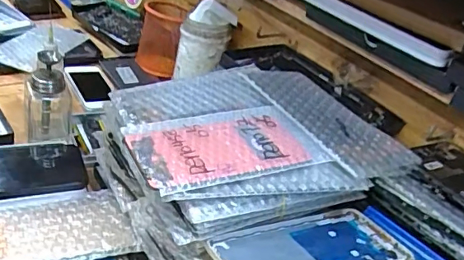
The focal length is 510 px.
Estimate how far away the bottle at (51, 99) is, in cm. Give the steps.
Opposite edges: (48, 46), (48, 142)
Actual size ≈ 11.8 cm
Apparent size = 142 - 46 = 96 px
Distance from the camera = focal length × actual size / apparent size = 510 × 11.8 / 96 = 62.7 cm
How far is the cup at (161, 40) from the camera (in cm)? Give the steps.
Opposite edges: (167, 1), (150, 75)
Actual size ≈ 12.9 cm
Apparent size = √((167 - 150)² + (75 - 1)²) = 76 px
Distance from the camera = focal length × actual size / apparent size = 510 × 12.9 / 76 = 86.6 cm
